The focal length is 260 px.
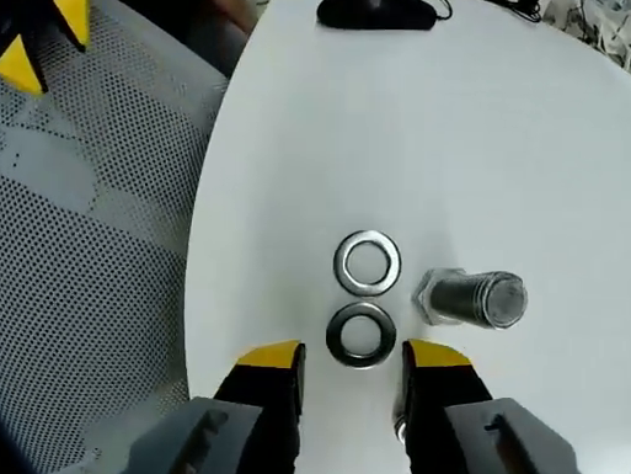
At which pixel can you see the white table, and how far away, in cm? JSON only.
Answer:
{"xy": [523, 120], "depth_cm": 13.7}

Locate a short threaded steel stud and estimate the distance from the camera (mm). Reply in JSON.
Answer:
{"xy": [474, 299], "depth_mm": 68}

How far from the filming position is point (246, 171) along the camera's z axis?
0.529ft

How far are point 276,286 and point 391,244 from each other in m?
0.067

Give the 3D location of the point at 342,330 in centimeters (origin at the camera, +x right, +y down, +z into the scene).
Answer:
(1.4, 4.9, 13.0)

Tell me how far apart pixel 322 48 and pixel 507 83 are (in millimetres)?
163

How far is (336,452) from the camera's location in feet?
0.379

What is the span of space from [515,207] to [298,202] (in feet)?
0.450

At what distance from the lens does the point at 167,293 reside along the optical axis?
0.170 metres

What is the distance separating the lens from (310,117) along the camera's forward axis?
0.533ft

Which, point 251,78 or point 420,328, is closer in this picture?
point 420,328

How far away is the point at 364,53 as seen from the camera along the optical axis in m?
0.170

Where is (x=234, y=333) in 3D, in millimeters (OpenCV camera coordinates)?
(-49, 56, 141)

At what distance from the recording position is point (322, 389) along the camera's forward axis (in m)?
0.126

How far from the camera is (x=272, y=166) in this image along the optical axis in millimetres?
159

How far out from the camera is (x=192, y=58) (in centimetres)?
15.6

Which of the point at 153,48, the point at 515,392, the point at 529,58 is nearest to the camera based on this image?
the point at 515,392

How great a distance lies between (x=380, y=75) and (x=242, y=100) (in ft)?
0.352

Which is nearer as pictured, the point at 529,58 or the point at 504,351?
the point at 504,351
